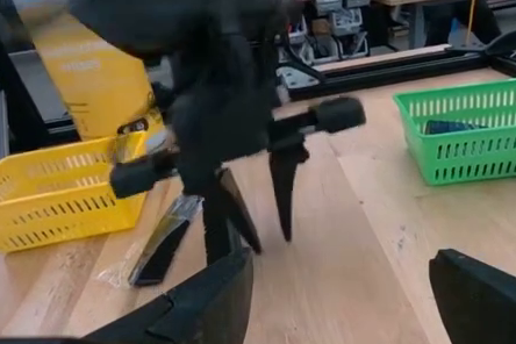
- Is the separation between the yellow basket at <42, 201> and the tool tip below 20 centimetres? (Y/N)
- N
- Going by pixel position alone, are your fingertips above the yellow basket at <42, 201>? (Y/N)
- N
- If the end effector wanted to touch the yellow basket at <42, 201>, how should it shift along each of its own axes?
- left 22.8 centimetres; down 5.6 centimetres; forward 19.2 centimetres
